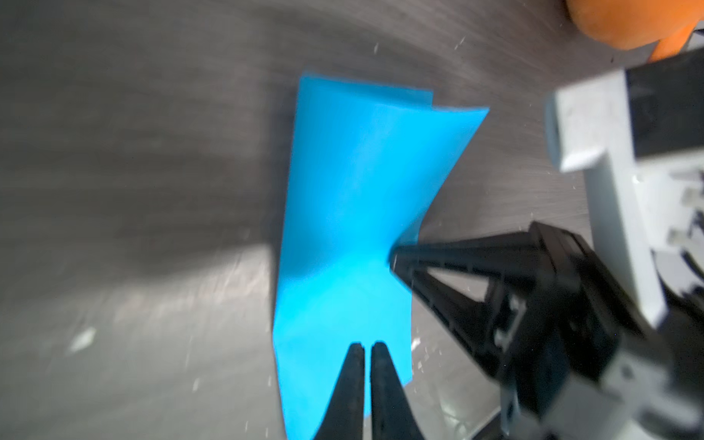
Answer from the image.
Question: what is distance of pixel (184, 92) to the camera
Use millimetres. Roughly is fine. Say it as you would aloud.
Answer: eighty-eight millimetres

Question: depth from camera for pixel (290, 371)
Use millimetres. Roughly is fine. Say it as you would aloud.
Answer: one hundred forty-nine millimetres

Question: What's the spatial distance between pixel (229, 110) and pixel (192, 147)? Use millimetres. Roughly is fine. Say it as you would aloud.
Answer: eighteen millimetres

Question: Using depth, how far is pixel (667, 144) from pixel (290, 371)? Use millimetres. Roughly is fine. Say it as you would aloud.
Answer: one hundred eighty-eight millimetres

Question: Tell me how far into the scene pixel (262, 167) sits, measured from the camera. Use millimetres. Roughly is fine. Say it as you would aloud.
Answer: one hundred eight millimetres

